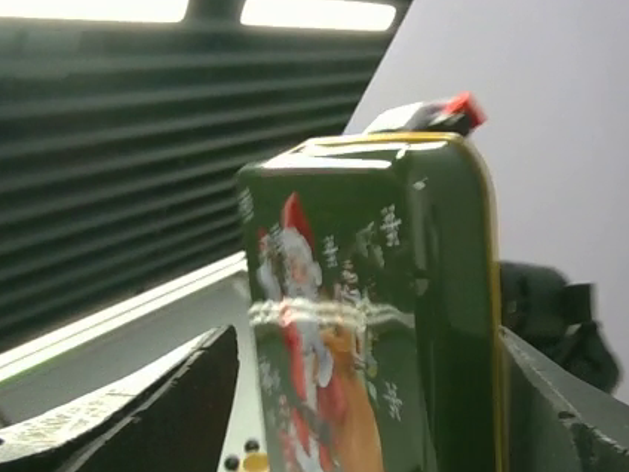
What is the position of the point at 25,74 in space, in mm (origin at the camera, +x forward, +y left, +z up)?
(1886, 868, 485)

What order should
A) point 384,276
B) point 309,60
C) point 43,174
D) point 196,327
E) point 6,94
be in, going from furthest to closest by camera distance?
point 196,327 → point 309,60 → point 43,174 → point 6,94 → point 384,276

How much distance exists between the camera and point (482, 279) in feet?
0.40

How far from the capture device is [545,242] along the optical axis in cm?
74.0

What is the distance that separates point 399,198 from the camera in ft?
0.42

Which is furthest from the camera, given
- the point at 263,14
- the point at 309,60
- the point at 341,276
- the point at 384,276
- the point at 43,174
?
the point at 309,60

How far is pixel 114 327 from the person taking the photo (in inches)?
31.97

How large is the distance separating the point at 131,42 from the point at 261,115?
80.8cm

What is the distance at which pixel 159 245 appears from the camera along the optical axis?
2.86 metres

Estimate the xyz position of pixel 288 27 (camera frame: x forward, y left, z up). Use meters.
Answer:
(2.491, 0.102, 0.865)

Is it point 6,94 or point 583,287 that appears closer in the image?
point 583,287

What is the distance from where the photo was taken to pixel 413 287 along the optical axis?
4.96 inches

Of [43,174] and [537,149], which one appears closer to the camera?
[537,149]

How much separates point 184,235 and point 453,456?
2.89 metres

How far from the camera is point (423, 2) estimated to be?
30.04 inches

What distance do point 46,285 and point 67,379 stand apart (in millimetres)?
584

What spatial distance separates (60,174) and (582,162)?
195.2cm

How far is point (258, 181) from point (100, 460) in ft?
0.46

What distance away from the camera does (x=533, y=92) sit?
0.70m

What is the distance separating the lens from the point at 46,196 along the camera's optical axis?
88.09 inches

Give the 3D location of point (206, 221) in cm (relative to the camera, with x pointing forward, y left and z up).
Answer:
(300.4, 53.1, 6.8)

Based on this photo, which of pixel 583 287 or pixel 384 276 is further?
pixel 583 287

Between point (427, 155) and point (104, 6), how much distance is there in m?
1.89
